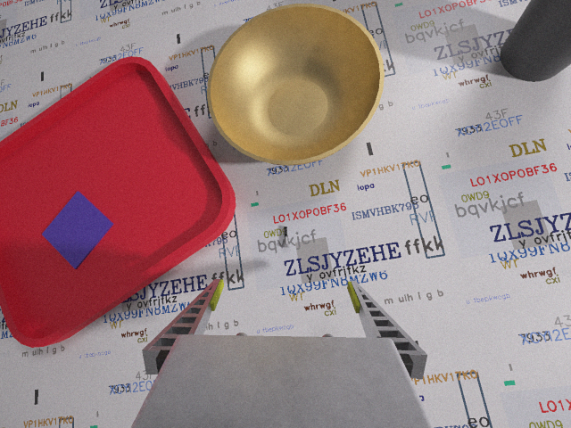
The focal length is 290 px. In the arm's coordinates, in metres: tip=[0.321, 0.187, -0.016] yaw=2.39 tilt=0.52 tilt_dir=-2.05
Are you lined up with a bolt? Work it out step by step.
Bolt: at (285, 237)
Going straight down, the gripper lands at: (294, 280)
Gap right in the image ≈ -0.008 m
Gap up in the image ≈ 0.035 m
Image right, in the arm's axes = (cos(yaw), sin(yaw)) = (cos(2.39), sin(2.39)) = (-0.731, 0.683)
Image up, in the arm's axes = (-sin(yaw), cos(yaw)) = (-0.683, -0.731)
Move = gap right * image right + gap up * image up = -0.008 * (-0.731, 0.683) + 0.035 * (-0.683, -0.731) = (-0.018, -0.031) m
Target = tip + move = (0.321, 0.187) + (-0.018, -0.031) = (0.303, 0.156) m
Distance to move = sqrt((-0.018)^2 + (-0.031)^2) = 0.036 m
Lined up (within 0.02 m)? 0.036 >= 0.02, so no
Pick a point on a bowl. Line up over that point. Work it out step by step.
Bowl: at (295, 84)
Going straight down, the gripper lands at: (294, 280)
Gap right in the image ≈ 0.000 m
Gap up in the image ≈ 0.174 m
Image right, in the arm's axes = (cos(yaw), sin(yaw)) = (cos(2.39), sin(2.39)) = (-0.731, 0.683)
Image up, in the arm's axes = (-sin(yaw), cos(yaw)) = (-0.683, -0.731)
Move = gap right * image right + gap up * image up = 0.000 * (-0.731, 0.683) + 0.174 * (-0.683, -0.731) = (-0.119, -0.127) m
Target = tip + move = (0.321, 0.187) + (-0.119, -0.127) = (0.202, 0.060) m
Distance to move = sqrt((-0.119)^2 + (-0.127)^2) = 0.174 m
Lined up to begin with (within 0.02 m)? 0.174 >= 0.02, so no
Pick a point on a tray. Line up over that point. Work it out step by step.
Tray: at (124, 179)
Going straight down, the gripper lands at: (294, 280)
Gap right in the image ≈ -0.163 m
Gap up in the image ≈ 0.090 m
Image right, in the arm's axes = (cos(yaw), sin(yaw)) = (cos(2.39), sin(2.39)) = (-0.731, 0.683)
Image up, in the arm's axes = (-sin(yaw), cos(yaw)) = (-0.683, -0.731)
Move = gap right * image right + gap up * image up = -0.163 * (-0.731, 0.683) + 0.090 * (-0.683, -0.731) = (0.058, -0.177) m
Target = tip + move = (0.321, 0.187) + (0.058, -0.177) = (0.379, 0.010) m
Distance to move = sqrt(0.058^2 + (-0.177)^2) = 0.186 m
Lined up to begin with (within 0.02 m)? 0.186 >= 0.02, so no
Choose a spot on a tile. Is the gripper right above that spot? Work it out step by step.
Tile: at (77, 229)
Going straight down, the gripper lands at: (294, 280)
Gap right in the image ≈ -0.203 m
Gap up in the image ≈ 0.043 m
Image right, in the arm's axes = (cos(yaw), sin(yaw)) = (cos(2.39), sin(2.39)) = (-0.731, 0.683)
Image up, in the arm's axes = (-sin(yaw), cos(yaw)) = (-0.683, -0.731)
Move = gap right * image right + gap up * image up = -0.203 * (-0.731, 0.683) + 0.043 * (-0.683, -0.731) = (0.119, -0.170) m
Target = tip + move = (0.321, 0.187) + (0.119, -0.170) = (0.440, 0.017) m
Distance to move = sqrt(0.119^2 + (-0.170)^2) = 0.208 m
Lined up (within 0.02 m)? 0.208 >= 0.02, so no
